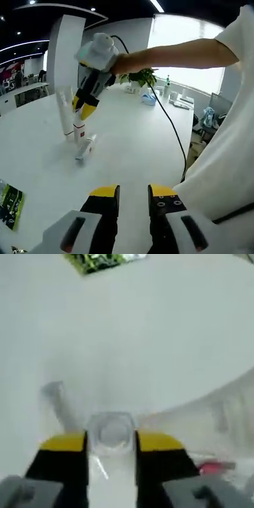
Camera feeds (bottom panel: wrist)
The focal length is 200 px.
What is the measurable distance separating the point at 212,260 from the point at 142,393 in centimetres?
40.3

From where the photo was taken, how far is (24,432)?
20.7 cm

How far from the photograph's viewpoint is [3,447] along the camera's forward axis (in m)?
0.194

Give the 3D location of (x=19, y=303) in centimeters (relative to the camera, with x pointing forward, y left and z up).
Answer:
(24.0, 15.7, 10.7)

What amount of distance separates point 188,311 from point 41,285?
9.99 inches

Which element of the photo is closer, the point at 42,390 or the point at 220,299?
the point at 42,390

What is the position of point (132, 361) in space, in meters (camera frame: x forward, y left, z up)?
(0.269, -0.008, 0.027)

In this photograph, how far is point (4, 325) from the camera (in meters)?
0.227

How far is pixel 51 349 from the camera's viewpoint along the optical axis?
0.787ft

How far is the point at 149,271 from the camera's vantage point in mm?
326

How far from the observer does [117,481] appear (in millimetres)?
224

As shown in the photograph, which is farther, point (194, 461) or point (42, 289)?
point (42, 289)

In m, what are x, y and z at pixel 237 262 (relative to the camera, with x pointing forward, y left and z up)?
(0.453, -0.350, 0.340)

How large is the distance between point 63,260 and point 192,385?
29.5 cm

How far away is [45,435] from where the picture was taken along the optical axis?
21.4cm

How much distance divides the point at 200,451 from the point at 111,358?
0.556 ft

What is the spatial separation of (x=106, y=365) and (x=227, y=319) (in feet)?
0.897

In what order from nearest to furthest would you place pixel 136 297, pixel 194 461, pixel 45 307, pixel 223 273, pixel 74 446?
pixel 74 446
pixel 194 461
pixel 45 307
pixel 136 297
pixel 223 273

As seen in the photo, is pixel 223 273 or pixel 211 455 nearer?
pixel 211 455

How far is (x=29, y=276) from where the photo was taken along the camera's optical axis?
0.834 feet

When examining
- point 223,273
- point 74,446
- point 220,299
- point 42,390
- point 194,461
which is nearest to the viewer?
point 74,446

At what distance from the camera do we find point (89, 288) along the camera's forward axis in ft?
0.917

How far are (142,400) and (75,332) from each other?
129mm
